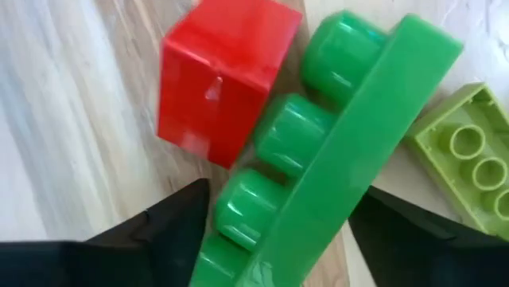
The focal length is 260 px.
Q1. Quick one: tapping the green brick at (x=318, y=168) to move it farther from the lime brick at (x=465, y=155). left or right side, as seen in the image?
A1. right

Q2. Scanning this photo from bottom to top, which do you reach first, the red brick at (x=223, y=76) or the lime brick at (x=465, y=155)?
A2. the lime brick

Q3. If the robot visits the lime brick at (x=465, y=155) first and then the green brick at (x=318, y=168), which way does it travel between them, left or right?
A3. left

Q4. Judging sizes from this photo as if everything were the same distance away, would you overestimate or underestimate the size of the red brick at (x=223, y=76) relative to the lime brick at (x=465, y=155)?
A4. overestimate

